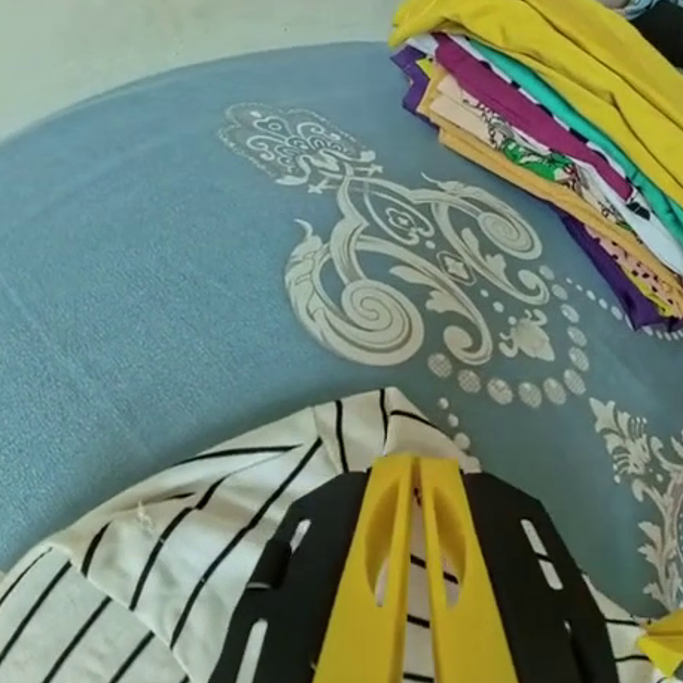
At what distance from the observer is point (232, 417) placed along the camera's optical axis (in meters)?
0.319

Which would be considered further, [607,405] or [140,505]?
[607,405]

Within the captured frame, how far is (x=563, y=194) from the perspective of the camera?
548mm

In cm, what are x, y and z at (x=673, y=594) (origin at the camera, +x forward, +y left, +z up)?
(30.6, -37.2, -25.9)

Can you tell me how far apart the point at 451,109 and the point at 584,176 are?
0.681 ft

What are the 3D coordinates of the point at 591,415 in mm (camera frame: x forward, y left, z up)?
(410, -278, -70)

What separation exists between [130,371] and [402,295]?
0.261 metres

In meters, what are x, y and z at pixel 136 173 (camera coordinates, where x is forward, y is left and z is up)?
(0.445, 0.229, 0.199)

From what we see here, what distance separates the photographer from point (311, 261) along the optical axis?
424 mm

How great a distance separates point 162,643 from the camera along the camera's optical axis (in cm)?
21.5

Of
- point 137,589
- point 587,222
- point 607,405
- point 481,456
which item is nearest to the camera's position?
point 137,589

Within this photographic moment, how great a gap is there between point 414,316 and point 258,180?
236 mm

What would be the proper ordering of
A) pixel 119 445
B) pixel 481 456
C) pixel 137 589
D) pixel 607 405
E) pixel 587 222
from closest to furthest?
pixel 137 589
pixel 119 445
pixel 481 456
pixel 607 405
pixel 587 222

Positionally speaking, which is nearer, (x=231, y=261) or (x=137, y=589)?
(x=137, y=589)

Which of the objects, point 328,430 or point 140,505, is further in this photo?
point 328,430

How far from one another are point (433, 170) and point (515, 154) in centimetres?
11.7

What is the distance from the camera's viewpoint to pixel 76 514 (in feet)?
0.833

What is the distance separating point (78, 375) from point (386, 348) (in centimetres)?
26.4

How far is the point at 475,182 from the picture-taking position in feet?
1.950

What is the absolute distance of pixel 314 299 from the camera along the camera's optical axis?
40.0 centimetres

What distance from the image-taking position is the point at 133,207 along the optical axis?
0.416 meters

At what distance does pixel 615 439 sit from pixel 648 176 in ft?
1.040

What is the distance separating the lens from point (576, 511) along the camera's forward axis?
13.29 inches
